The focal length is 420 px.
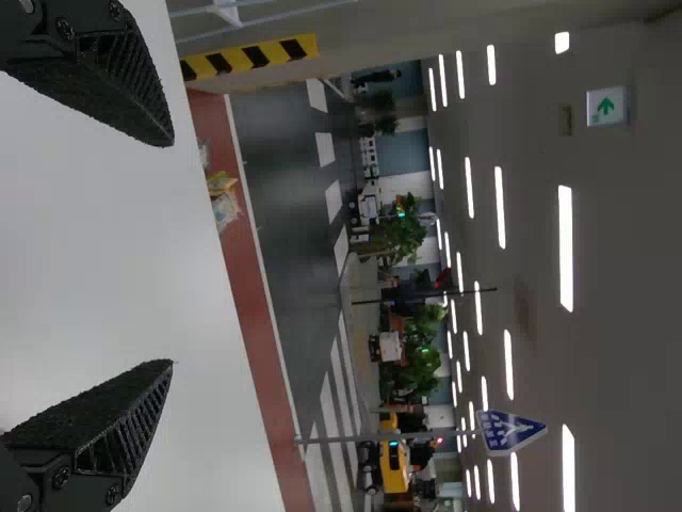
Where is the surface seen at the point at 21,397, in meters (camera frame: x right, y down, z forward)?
(-0.222, 0.102, 0.289)

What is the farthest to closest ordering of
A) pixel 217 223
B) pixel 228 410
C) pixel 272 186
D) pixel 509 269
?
pixel 509 269, pixel 272 186, pixel 217 223, pixel 228 410

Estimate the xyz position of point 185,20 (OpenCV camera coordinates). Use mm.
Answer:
(-725, -1087, 1949)

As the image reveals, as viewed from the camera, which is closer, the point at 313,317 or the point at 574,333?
the point at 574,333

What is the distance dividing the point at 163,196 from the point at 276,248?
339.2cm

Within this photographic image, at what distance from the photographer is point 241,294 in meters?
2.892

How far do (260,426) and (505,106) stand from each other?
5.757m

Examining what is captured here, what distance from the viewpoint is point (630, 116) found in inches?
108.07

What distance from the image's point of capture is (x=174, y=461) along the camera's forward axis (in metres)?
0.455

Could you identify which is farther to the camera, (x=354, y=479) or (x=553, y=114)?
(x=354, y=479)

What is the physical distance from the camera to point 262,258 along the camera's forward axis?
344.9 centimetres

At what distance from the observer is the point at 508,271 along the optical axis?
6.181 m

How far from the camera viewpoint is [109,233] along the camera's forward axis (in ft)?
1.299

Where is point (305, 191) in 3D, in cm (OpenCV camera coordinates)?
(-44.5, -77.0, 534.7)

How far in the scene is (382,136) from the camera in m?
10.635

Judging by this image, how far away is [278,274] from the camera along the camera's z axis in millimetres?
3845

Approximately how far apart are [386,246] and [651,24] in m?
7.065

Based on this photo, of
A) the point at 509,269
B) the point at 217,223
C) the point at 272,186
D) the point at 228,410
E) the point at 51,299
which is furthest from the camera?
the point at 509,269

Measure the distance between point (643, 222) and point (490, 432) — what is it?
1.866 metres

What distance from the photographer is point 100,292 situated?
1.235 ft

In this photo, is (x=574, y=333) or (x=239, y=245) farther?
(x=574, y=333)

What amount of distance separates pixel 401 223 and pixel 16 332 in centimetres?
953.5

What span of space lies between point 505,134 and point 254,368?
4614 mm
